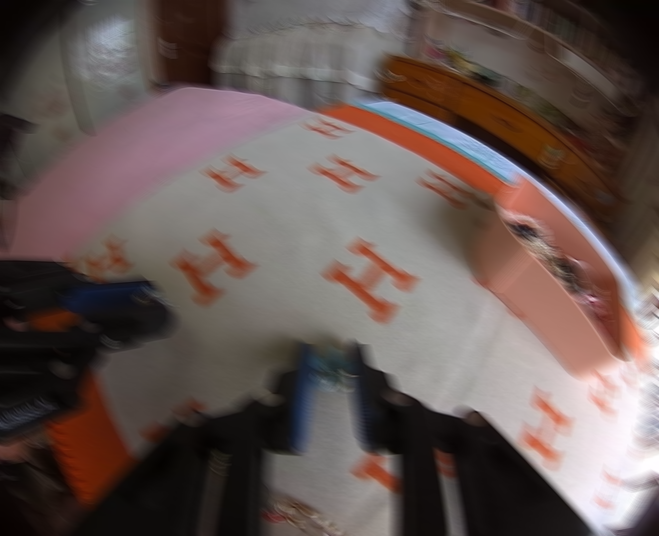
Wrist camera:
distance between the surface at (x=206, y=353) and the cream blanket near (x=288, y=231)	10.2 cm.
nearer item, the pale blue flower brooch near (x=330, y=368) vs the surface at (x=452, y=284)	The pale blue flower brooch near (x=330, y=368).
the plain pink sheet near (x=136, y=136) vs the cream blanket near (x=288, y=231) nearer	The cream blanket.
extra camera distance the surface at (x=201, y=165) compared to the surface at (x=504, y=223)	9.7 cm.
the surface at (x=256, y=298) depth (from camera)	14.8 cm.
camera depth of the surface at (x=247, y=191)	20.5 cm.
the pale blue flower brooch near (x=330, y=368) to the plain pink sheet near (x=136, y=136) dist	104.3 cm.
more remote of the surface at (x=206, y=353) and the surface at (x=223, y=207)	The surface at (x=223, y=207).
